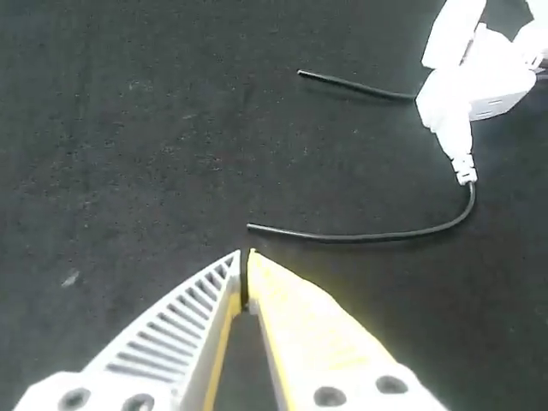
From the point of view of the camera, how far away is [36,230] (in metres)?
0.188

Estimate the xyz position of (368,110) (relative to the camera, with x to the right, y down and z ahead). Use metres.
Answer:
(0.059, -0.052, 0.223)

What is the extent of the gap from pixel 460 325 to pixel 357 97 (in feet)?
0.434

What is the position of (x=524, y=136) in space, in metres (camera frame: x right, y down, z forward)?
(0.141, -0.036, 0.213)

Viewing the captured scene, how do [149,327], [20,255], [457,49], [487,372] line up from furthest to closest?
[457,49] > [20,255] > [487,372] > [149,327]

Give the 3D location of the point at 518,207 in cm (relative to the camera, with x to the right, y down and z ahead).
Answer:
(12.4, 0.3, 19.2)

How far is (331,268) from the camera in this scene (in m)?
0.178

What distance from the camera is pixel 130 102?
227 mm

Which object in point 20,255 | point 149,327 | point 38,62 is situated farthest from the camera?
point 38,62

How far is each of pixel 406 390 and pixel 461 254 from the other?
12.7 centimetres

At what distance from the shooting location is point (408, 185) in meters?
0.199

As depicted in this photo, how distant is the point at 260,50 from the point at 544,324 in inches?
8.20

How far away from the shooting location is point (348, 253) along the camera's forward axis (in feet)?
0.596

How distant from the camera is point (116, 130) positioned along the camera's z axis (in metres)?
0.217

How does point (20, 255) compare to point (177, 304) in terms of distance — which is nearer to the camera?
point (177, 304)

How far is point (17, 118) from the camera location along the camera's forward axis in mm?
222

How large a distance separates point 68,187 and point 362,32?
0.201 m

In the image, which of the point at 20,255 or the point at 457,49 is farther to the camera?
the point at 457,49

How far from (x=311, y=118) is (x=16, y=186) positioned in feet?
0.523

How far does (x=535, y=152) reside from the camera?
0.208m

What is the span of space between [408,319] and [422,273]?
0.075ft

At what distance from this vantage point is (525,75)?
7.89 inches

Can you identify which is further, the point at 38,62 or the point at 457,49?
the point at 38,62
